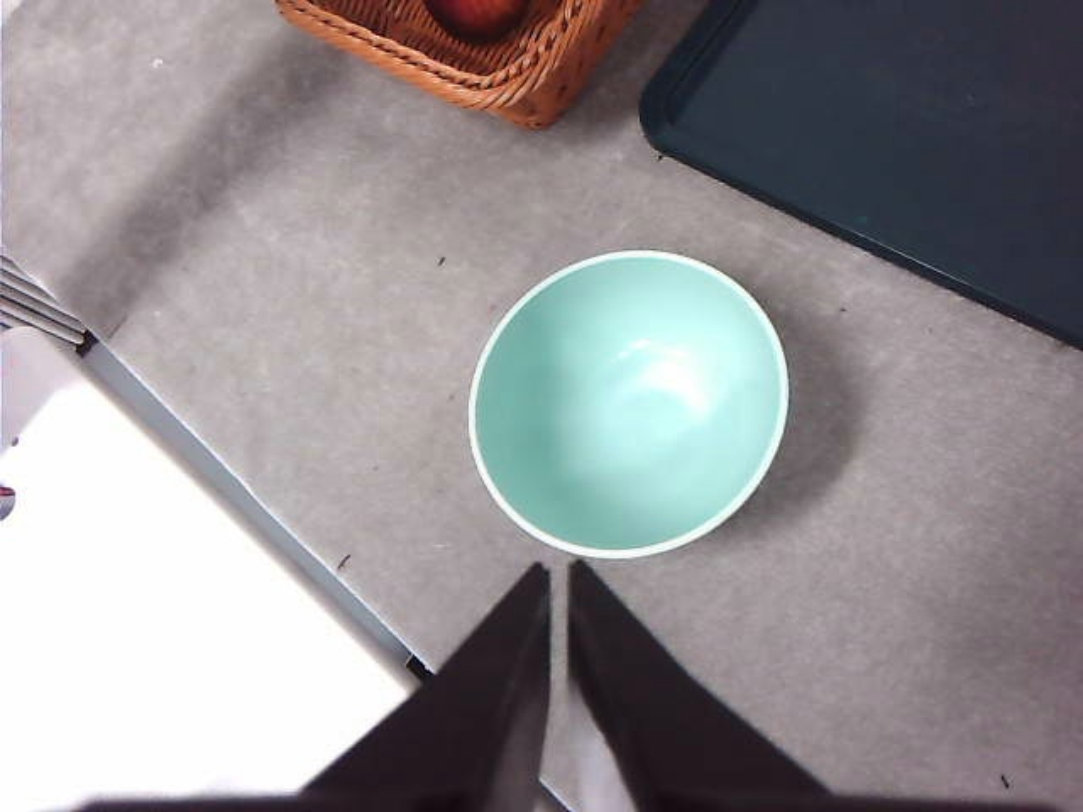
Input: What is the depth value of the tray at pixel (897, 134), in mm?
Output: 334 mm
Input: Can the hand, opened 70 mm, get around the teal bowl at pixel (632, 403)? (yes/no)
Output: no
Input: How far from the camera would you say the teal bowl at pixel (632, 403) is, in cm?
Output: 33.7 cm
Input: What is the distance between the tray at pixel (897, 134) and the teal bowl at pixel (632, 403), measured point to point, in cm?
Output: 16.4 cm
